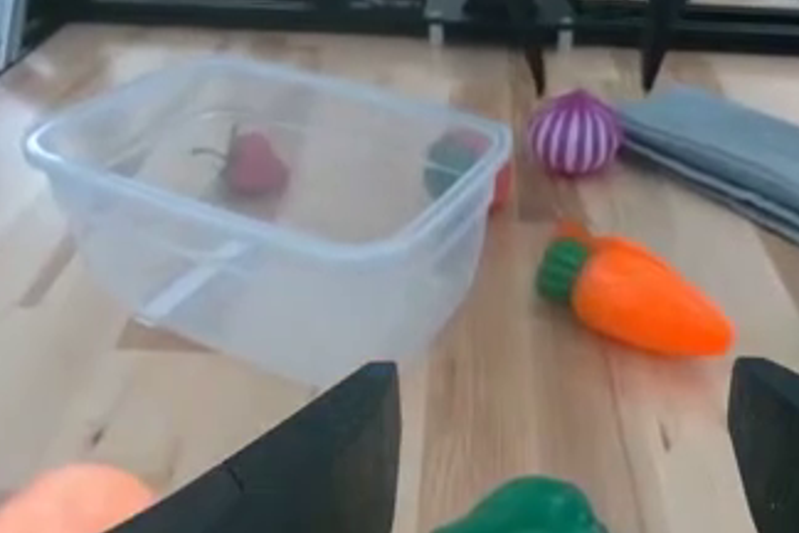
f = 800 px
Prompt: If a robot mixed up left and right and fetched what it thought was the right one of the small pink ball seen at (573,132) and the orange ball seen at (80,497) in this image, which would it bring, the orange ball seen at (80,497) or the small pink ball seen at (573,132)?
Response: the orange ball

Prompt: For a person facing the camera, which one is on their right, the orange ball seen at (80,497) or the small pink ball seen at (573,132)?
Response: the orange ball

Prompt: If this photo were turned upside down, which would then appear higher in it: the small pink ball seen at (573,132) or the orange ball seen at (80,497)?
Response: the orange ball

